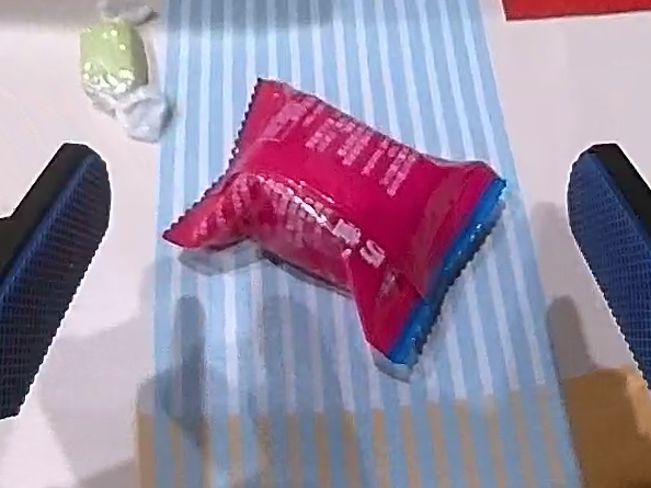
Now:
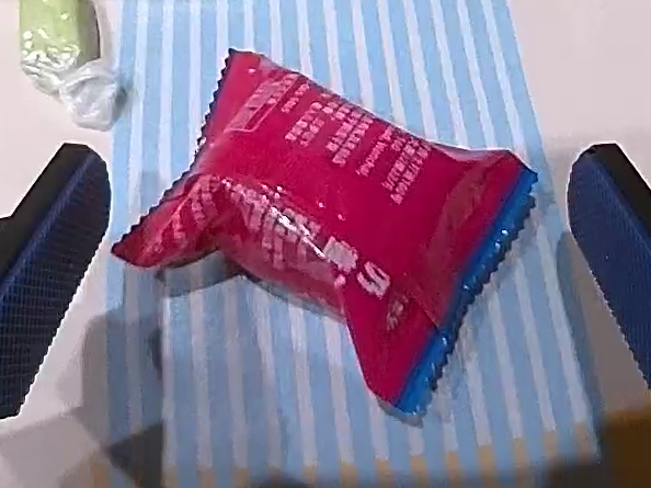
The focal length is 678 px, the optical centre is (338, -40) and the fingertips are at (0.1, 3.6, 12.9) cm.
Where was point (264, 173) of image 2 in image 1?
[289, 171]
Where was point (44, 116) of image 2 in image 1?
[101, 131]
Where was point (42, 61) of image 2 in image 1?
[101, 86]
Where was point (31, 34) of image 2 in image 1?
[91, 63]
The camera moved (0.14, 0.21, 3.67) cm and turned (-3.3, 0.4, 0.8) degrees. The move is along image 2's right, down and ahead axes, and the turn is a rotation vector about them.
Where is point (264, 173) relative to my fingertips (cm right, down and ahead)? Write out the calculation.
Same point in image 1: (289, 171)
Lens distortion: small
With the camera's turn undone = (289, 171) rotated by (3.3, -0.4, -0.8) degrees = (288, 130)
Disparity in y = 130 - 173 = -43 px
Pixels from centre = 130 - (-40) = 170 px
Depth = (focal length * move down - pixels from centre * move ahead) / disparity = (678 * 0.21 - 170 * 3.67) / (-43) = (142.38 - 623.9) / (-43) = -481.52 / (-43) = 11.2 cm
Right of the camera ~ -1.3 cm
Down from the camera ~ 3.7 cm
From the fingertips = (right, down, depth) - fingertips = (-1.3, 3.7, 11.2) - (0.1, 3.6, 12.9) = (-1.4, 0.1, -1.7) cm
Would the fingertips close on that exact spot? yes
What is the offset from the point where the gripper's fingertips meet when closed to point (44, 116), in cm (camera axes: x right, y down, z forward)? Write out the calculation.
Same point in image 1: (101, 131)
Lens distortion: too large to triangulate
Depth ~ 14.9 cm
Right of the camera ~ -7.1 cm
Down from the camera ~ 3.8 cm
From the fingertips = (right, down, depth) - fingertips = (-7.1, 3.8, 14.9) - (0.1, 3.6, 12.9) = (-7.2, 0.2, 2.0) cm
Would the fingertips close on that exact spot? no
